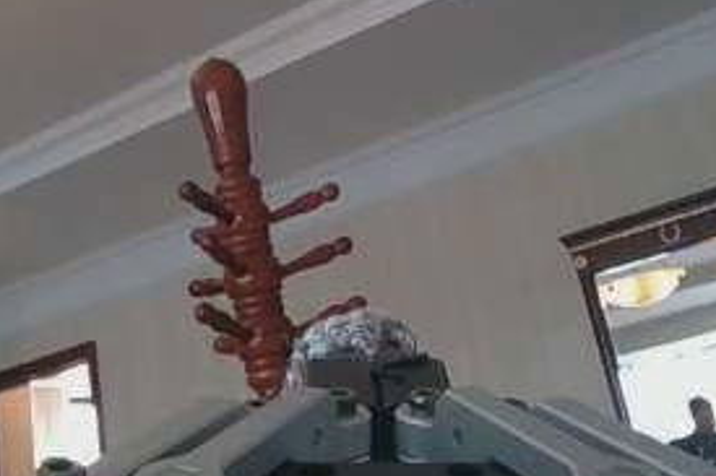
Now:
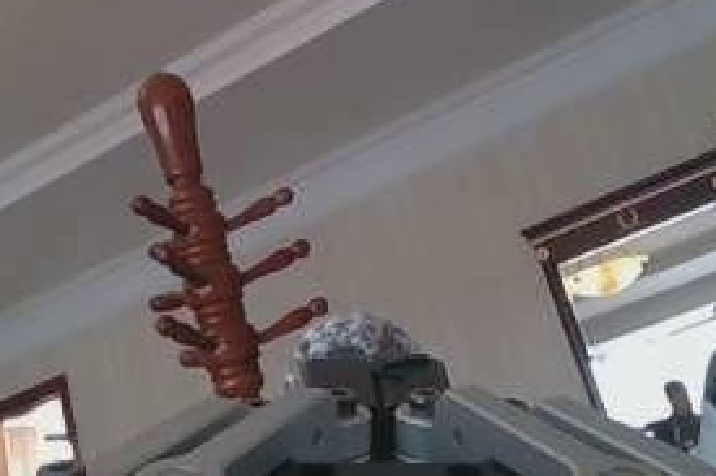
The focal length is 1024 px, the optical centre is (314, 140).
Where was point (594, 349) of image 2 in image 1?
[623, 359]
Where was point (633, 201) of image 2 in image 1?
[677, 217]
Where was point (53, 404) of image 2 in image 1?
[80, 368]
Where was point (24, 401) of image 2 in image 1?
[53, 364]
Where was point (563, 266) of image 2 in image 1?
[600, 276]
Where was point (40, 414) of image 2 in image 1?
[67, 377]
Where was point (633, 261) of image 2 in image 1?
[670, 275]
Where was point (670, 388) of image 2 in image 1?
[695, 404]
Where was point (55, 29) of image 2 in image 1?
[112, 2]
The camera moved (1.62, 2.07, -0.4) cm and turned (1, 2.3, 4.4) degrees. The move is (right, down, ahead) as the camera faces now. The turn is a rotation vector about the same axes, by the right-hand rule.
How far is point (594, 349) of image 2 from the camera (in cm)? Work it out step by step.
In image 1: (623, 359)
Lens distortion: small
Corrected for the turn = (623, 359) rotated by (-1, -2.3, -4.4) degrees = (596, 352)
Parallax in y = 352 - 349 = 3 px, too small to triangulate
Depth by eye ≈ 350.5 cm
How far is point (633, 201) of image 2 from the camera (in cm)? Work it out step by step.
In image 1: (677, 217)
Lens distortion: small
Corrected for the turn = (677, 217) rotated by (-1, -2.3, -4.4) degrees = (637, 208)
Parallax in y = 208 - 201 = 7 px, too small to triangulate
Depth by eye ≈ 353.4 cm
